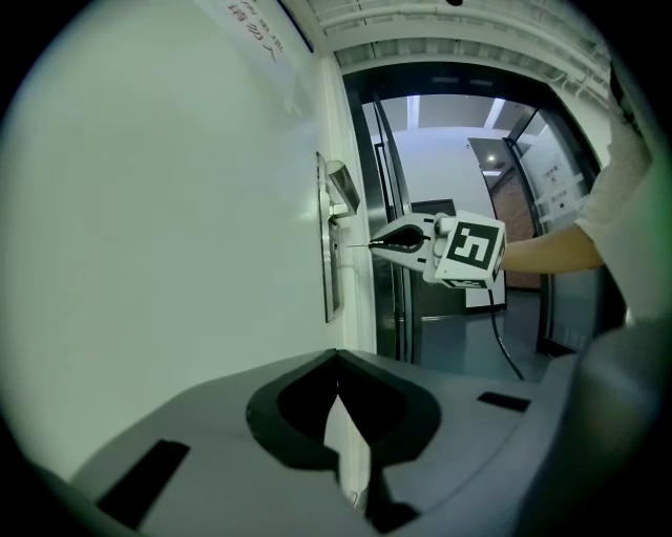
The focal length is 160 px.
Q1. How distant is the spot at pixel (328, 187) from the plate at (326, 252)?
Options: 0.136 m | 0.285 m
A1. 0.136 m

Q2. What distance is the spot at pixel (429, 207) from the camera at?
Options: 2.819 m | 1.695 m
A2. 2.819 m

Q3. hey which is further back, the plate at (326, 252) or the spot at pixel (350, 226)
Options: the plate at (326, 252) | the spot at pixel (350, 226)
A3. the spot at pixel (350, 226)

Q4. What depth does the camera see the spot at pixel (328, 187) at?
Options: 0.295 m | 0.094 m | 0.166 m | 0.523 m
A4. 0.295 m

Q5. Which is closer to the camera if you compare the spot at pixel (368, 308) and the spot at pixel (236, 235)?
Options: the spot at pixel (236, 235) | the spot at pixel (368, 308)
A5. the spot at pixel (236, 235)

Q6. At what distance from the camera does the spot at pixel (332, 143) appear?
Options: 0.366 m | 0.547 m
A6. 0.366 m

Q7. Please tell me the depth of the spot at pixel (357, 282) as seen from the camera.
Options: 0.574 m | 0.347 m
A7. 0.347 m

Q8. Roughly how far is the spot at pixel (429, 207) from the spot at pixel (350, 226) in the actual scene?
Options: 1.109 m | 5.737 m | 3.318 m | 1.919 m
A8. 3.318 m

